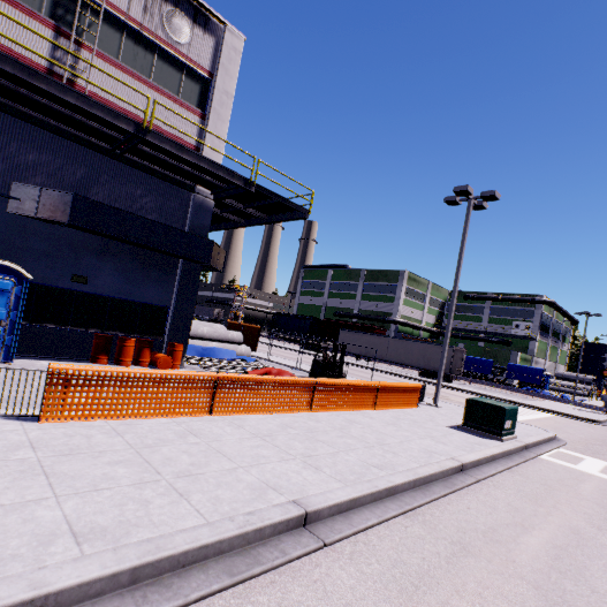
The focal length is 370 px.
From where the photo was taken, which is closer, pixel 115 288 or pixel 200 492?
pixel 200 492

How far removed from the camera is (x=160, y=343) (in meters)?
16.1

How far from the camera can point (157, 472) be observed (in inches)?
206

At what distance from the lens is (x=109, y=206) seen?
1331 cm

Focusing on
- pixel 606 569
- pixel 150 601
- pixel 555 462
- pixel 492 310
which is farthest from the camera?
pixel 492 310

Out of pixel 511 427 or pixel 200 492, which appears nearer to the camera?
pixel 200 492

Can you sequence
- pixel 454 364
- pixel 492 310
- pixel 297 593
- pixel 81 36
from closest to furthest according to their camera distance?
1. pixel 297 593
2. pixel 81 36
3. pixel 454 364
4. pixel 492 310

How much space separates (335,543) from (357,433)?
4.83 m

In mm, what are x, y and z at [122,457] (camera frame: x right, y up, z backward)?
(-2705, -2345, -5553)

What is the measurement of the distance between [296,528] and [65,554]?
2.52 meters

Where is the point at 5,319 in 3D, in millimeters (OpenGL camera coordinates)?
(-8654, -531, -11258)

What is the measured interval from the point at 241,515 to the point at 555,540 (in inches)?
202

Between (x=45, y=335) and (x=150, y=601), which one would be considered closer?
(x=150, y=601)

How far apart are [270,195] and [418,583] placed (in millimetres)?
14178

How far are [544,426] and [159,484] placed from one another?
19.6m

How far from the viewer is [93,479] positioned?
15.6 ft

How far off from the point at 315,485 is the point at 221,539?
207 centimetres

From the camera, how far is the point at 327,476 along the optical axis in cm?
606

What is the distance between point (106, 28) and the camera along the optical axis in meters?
14.4

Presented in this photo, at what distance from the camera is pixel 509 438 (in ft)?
37.8

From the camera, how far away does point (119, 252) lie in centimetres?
1488

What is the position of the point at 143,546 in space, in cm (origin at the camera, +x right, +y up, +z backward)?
(-154, -237, -350)

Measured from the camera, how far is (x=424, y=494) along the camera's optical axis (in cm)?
638
